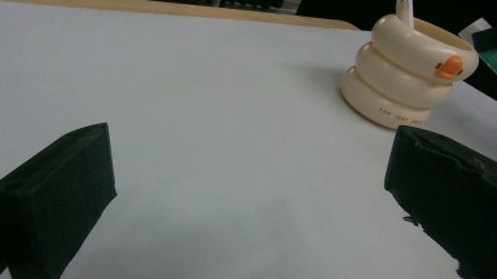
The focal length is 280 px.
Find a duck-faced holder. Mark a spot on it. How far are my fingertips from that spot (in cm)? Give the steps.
Where the fingertips would meet: pixel (248, 140), depth ≈ 11.2 cm
Duck-faced holder: pixel (413, 60), depth ≈ 26.2 cm
Ahead = object depth − fingertip depth = 26.2 − 11.2 = 15.0 cm
Right of the fingertips ≈ 17.0 cm
Down from the fingertips ≈ -6.7 cm
Distance = √(ahead² + right² + down²) = √(15.0² + 17.0² + (-6.7)²) = 23.6 cm
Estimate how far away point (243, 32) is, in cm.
40.5
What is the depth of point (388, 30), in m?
0.277
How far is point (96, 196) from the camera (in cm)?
7.4
